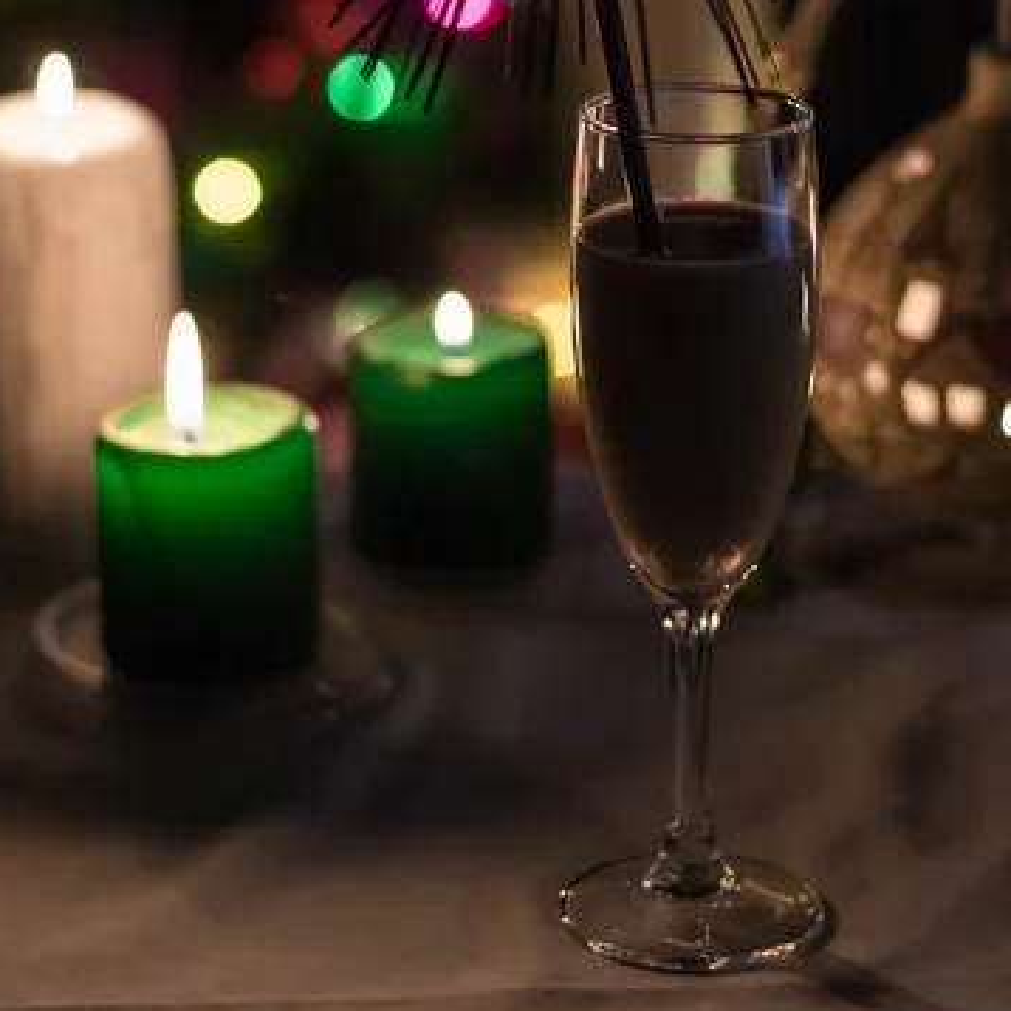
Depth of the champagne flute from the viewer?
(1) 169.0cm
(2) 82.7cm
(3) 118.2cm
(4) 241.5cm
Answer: 2
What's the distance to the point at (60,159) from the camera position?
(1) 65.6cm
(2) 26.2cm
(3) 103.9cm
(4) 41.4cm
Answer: 3
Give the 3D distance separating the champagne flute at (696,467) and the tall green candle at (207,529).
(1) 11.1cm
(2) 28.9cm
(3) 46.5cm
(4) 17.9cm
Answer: 4
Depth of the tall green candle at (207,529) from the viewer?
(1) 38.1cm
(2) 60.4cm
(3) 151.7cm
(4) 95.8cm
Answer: 4
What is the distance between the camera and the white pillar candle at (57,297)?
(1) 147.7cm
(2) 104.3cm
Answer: 2
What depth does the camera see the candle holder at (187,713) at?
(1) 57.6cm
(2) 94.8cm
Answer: 2
